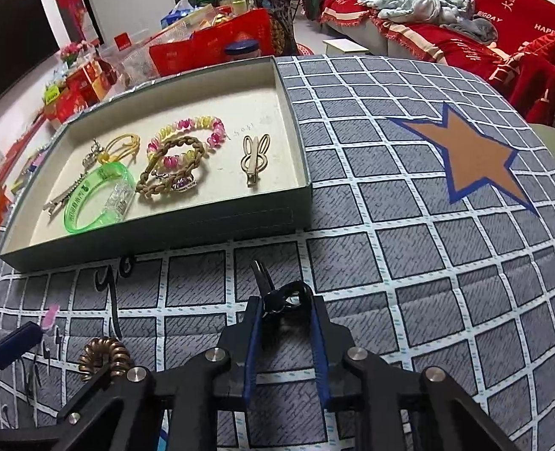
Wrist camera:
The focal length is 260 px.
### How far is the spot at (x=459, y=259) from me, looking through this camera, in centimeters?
13.3

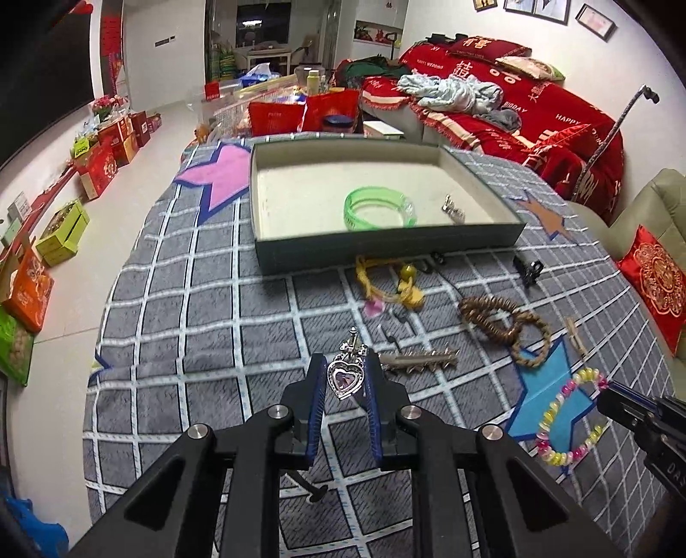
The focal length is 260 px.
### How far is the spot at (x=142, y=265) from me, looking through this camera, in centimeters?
19.6

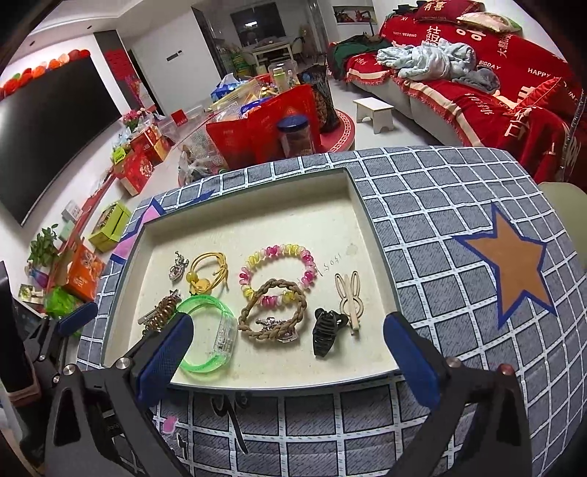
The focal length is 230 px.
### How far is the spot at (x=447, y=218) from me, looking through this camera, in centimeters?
20.3

